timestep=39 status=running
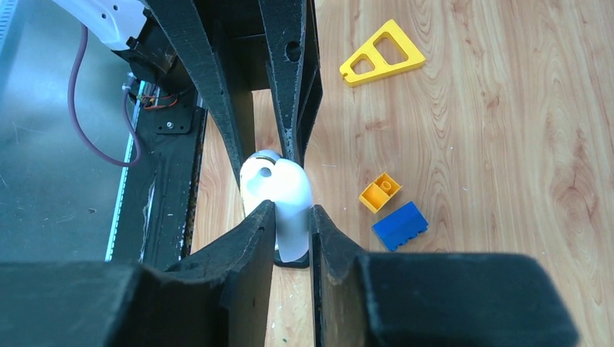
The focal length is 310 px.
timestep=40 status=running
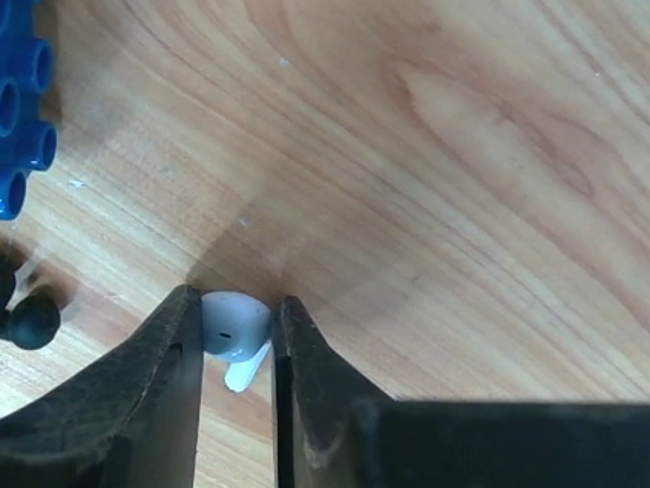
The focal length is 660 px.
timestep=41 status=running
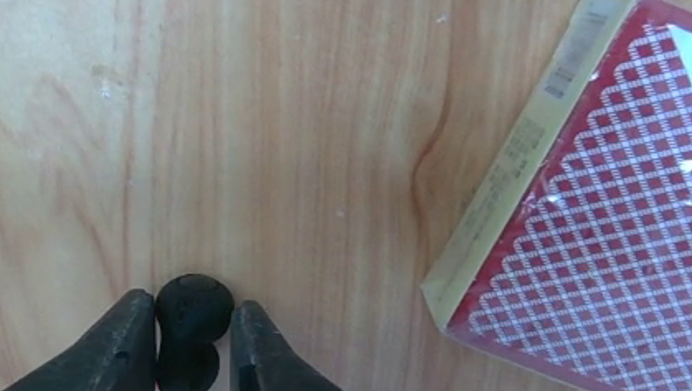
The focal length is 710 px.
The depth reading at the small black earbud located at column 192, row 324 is 0.143 m.
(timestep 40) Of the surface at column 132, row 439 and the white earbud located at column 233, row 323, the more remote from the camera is the white earbud located at column 233, row 323.
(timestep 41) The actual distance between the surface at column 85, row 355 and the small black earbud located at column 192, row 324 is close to 0.041 m.
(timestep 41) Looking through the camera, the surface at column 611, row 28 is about 0.120 m away.
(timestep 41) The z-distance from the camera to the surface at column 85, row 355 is 0.103 m.
